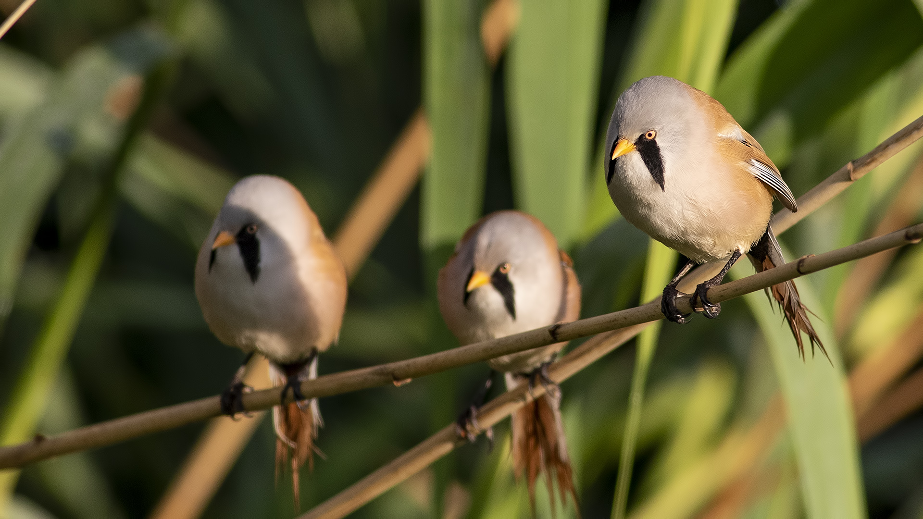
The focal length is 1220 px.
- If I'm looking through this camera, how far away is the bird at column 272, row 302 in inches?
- 17.1 inches.
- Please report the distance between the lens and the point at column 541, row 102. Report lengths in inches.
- 16.3 inches.
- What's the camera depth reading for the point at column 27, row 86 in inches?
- 21.1 inches.
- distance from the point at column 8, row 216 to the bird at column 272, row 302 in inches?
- 3.8 inches.
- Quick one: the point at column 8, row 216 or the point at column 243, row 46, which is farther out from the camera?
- The point at column 243, row 46.
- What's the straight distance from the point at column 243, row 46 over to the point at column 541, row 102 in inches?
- 9.8 inches.
